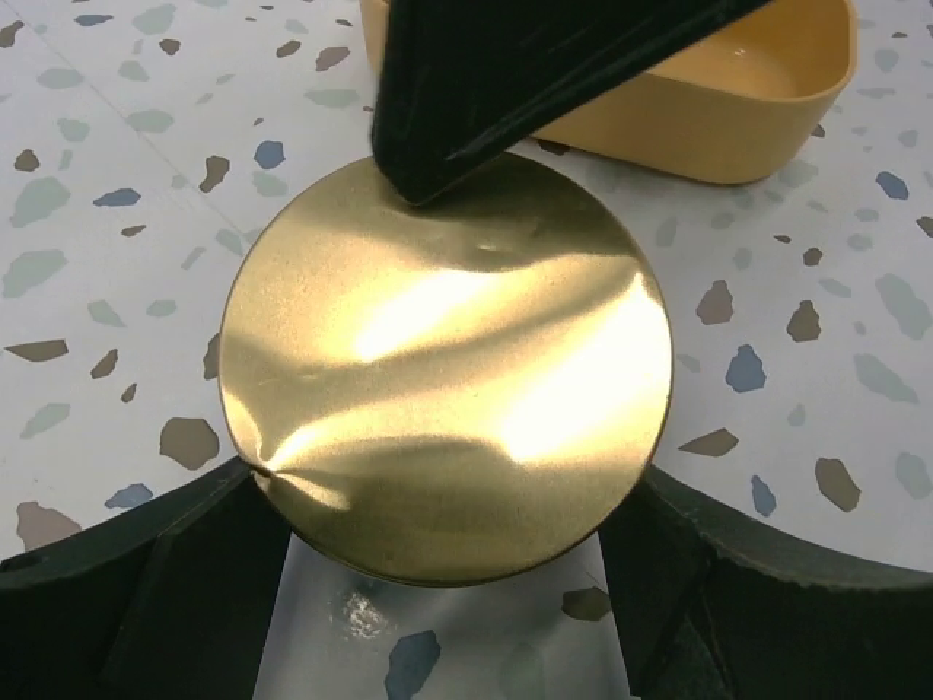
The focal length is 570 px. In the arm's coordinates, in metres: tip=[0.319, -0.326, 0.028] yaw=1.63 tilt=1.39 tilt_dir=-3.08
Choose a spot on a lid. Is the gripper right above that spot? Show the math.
Lid: pixel (445, 365)
Spot straight below the gripper: (444, 448)
Gap right in the picture ~ 0.002 m
Gap up in the picture ~ -0.005 m, ignoring height (the point only appears above the landing spot because of the viewpoint)
Picture right, in the arm's axes = (cos(yaw), sin(yaw)) = (cos(1.63), sin(1.63)) = (-0.059, 0.998)
Picture up, in the arm's axes = (-sin(yaw), cos(yaw)) = (-0.998, -0.059)
Move = gap right * picture right + gap up * picture up = 0.002 * (-0.059, 0.998) + (-0.005) * (-0.998, -0.059) = (0.005, 0.002) m
Goal = tip + move = (0.319, -0.326) + (0.005, 0.002) = (0.324, -0.324) m
Length of the move = sqrt(0.005**2 + 0.002**2) = 0.005 m
Lined up (within 0.02 m)? 0.005 < 0.02, so yes
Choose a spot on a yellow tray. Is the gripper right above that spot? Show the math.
Yellow tray: pixel (729, 110)
Spot straight below the gripper: (444, 448)
Gap right in the picture ~ 0.093 m
Gap up in the picture ~ 0.115 m
Picture right, in the arm's axes = (cos(yaw), sin(yaw)) = (cos(1.63), sin(1.63)) = (-0.059, 0.998)
Picture up, in the arm's axes = (-sin(yaw), cos(yaw)) = (-0.998, -0.059)
Move = gap right * picture right + gap up * picture up = 0.093 * (-0.059, 0.998) + 0.115 * (-0.998, -0.059) = (-0.120, 0.086) m
Goal = tip + move = (0.319, -0.326) + (-0.120, 0.086) = (0.199, -0.240) m
Length of the move = sqrt((-0.120)**2 + 0.086**2) = 0.148 m
Lined up (within 0.02 m)? 0.148 >= 0.02, so no
